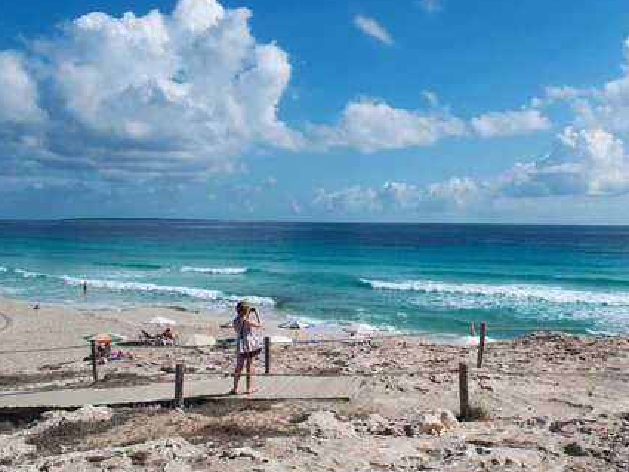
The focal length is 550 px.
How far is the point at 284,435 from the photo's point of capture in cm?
853

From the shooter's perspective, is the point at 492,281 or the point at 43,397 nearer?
the point at 43,397

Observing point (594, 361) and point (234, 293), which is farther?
point (234, 293)

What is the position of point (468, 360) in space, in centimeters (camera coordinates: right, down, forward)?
(453, 366, 1584)

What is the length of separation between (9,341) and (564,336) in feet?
70.5

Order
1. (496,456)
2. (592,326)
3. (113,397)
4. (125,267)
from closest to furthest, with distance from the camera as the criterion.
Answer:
1. (496,456)
2. (113,397)
3. (592,326)
4. (125,267)

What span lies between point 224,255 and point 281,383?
5936cm

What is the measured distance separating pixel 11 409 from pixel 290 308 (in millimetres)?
21253

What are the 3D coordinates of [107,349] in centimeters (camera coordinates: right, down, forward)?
(-648, 361, 1809)

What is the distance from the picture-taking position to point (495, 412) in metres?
10.2

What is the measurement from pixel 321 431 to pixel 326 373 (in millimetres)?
5306

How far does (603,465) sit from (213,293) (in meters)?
32.4

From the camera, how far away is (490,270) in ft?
160

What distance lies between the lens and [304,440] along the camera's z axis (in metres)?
8.23

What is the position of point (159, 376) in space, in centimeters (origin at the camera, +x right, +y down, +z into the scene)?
(-382, 351, 1413)

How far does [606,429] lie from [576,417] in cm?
110

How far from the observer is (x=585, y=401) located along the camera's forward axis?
10.8 m

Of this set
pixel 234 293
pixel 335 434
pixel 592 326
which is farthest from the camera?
pixel 234 293

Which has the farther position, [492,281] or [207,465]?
[492,281]

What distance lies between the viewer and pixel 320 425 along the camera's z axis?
8937 mm

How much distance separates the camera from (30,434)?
9.21 meters

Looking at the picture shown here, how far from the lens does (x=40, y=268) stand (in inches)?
2130

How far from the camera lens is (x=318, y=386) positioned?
11503 mm
